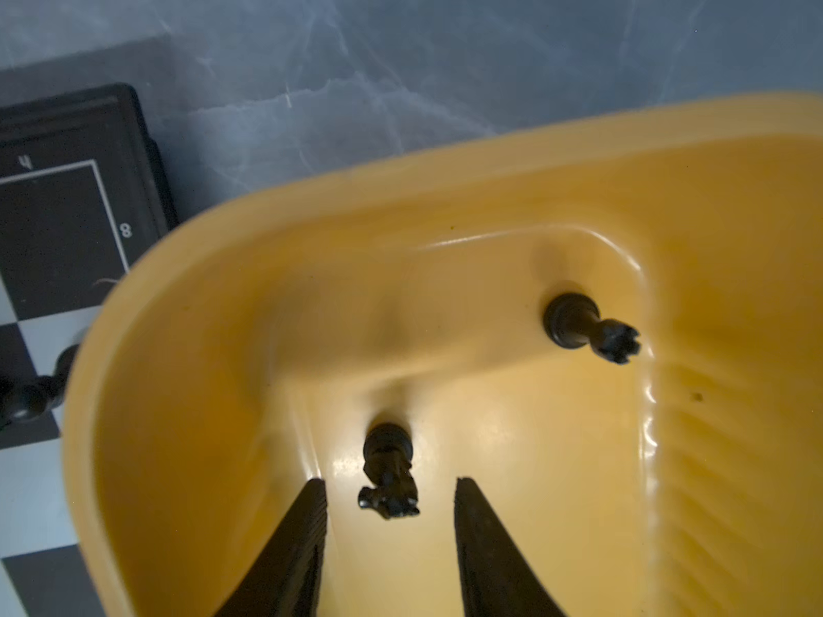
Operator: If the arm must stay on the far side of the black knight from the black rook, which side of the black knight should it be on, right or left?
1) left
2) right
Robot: 1
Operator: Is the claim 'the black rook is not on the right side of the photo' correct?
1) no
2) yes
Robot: 1
